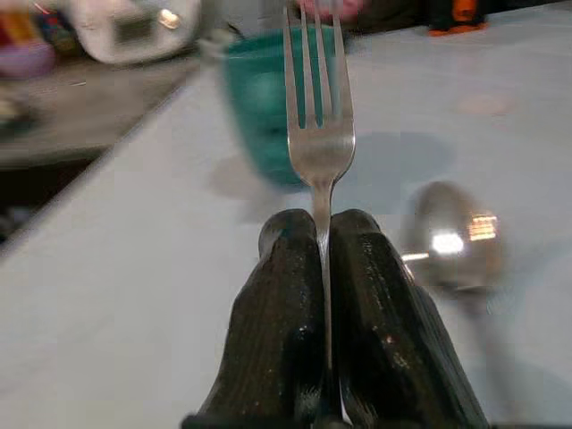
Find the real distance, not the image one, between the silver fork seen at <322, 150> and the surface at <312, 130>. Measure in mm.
~8 mm
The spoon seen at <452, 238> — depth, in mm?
~156 mm
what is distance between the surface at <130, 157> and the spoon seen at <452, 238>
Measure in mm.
~293 mm
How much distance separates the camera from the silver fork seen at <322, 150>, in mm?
~116 mm
